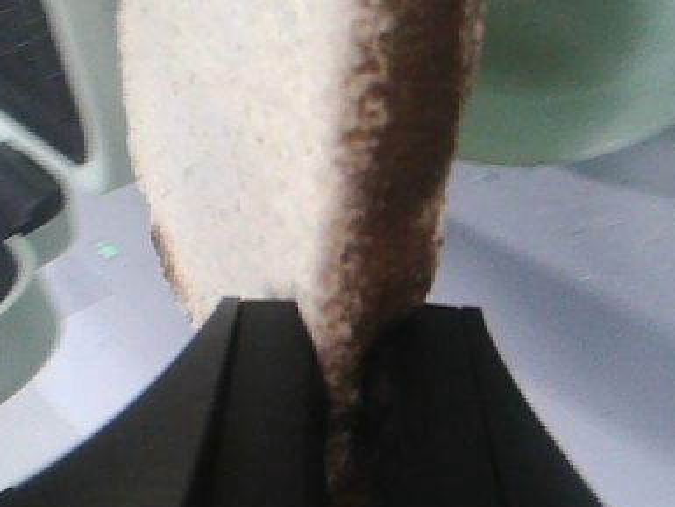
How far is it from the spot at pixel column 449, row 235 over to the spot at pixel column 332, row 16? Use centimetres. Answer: 14.8 centimetres.
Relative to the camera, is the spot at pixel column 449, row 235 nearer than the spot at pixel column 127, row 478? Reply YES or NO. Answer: NO.
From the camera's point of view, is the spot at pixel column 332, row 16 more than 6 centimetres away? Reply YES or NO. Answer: YES.
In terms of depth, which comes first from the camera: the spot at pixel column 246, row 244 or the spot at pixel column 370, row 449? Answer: The spot at pixel column 370, row 449.
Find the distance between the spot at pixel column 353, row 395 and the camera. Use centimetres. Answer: 10.7 centimetres.
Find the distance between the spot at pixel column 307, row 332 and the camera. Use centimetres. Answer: 10.7 centimetres.
